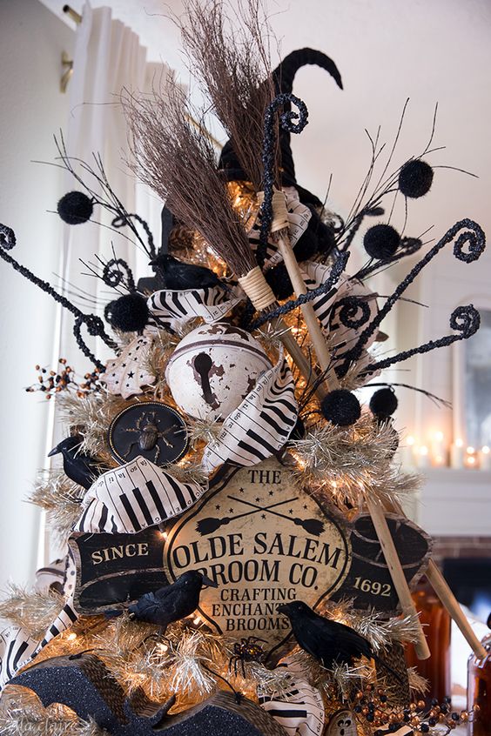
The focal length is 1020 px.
Q: I need to know which of the black witch hat and the white cracked bell ornament near x=214, y=370 is farther from the camera.
A: black witch hat
Q: How far back from the lens is the black and white striped ribbon near x=135, y=498, in meters? Leave out the unit.
A: 1.45
Q: How wide should I open the fingers to get around the wooden dowel stick near x=397, y=573, in meters? Leave out the unit.
A: 0.02
Q: What does the white cracked bell ornament near x=214, y=370 measure across, in meters? Leave out the unit.
A: 0.15
Q: What's the distance to the black crow figurine near x=327, y=637 from the camera position, in meters? Leave out the unit.
A: 1.44
Q: I'd like to know the width of the black witch hat. (in meters) Leave out the unit.
A: 0.26
